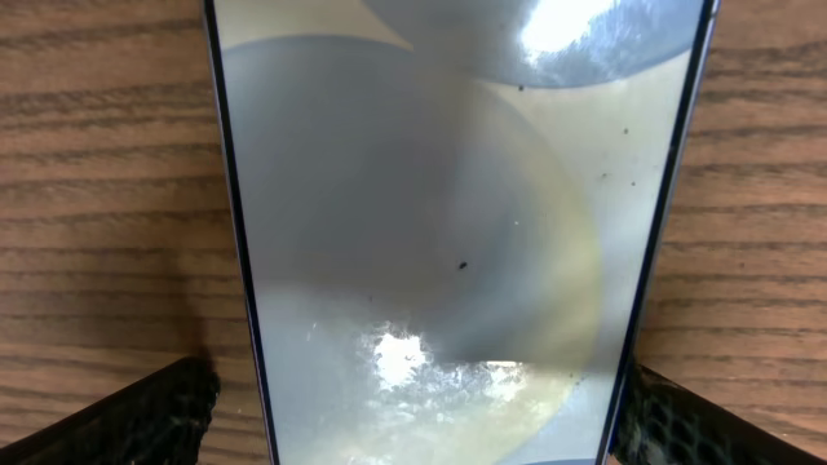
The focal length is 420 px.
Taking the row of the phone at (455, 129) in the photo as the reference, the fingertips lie below it.
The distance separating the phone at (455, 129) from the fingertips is 2 inches.
